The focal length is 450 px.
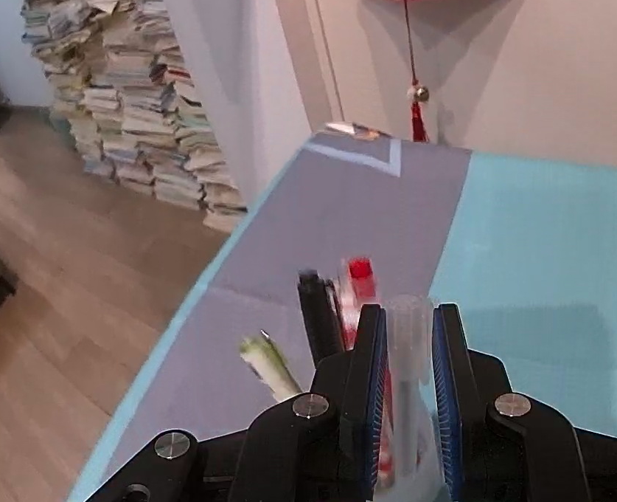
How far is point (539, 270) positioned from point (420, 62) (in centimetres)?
38.8

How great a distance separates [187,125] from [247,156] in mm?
283

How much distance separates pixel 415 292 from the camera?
304 mm

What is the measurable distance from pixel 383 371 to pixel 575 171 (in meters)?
0.323

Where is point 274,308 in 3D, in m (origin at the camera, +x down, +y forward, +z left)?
(0.042, 0.329, 0.025)

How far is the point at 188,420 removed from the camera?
28.6 centimetres

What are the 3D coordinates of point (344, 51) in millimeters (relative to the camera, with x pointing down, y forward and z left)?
(-287, 613, -45)

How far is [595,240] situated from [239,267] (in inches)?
10.82

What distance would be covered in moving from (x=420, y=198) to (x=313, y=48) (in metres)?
0.375

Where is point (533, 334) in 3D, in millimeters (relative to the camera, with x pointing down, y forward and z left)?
(56, 258, -138)

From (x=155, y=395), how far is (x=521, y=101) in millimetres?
535

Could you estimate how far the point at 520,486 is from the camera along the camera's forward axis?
6.5 cm

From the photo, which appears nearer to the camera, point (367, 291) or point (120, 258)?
point (367, 291)

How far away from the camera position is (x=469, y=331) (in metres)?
0.274

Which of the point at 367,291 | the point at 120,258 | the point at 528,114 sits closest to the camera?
the point at 367,291

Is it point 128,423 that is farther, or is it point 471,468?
point 128,423

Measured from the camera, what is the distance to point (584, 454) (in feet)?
0.211

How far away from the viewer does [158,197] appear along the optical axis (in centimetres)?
137.6

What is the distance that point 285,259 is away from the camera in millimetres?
356

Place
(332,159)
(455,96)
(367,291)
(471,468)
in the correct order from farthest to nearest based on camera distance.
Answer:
(455,96) → (332,159) → (367,291) → (471,468)

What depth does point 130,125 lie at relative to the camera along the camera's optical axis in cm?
115.5

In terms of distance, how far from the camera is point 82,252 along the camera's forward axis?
51.98 inches

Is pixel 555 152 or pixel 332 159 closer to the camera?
pixel 332 159
